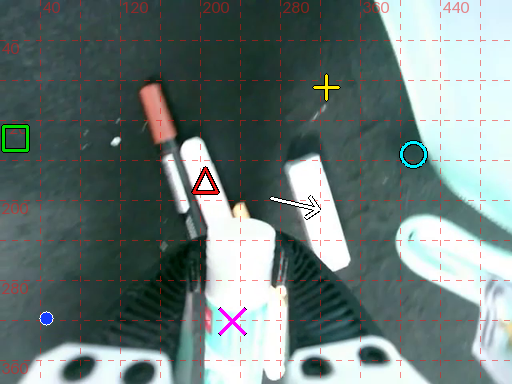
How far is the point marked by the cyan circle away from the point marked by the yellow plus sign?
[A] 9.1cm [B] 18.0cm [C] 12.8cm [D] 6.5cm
[D]
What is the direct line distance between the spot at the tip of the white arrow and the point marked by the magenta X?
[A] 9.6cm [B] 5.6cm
[A]
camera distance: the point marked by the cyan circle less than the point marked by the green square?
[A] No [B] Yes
[A]
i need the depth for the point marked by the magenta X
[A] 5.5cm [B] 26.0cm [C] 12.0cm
[C]
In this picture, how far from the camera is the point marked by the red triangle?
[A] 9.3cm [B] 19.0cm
[B]
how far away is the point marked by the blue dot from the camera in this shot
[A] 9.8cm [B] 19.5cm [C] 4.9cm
[B]
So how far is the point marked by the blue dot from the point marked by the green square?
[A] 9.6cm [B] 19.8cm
[A]
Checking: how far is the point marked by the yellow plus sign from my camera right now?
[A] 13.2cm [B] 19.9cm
[B]
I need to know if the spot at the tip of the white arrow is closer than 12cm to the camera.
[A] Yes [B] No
[B]
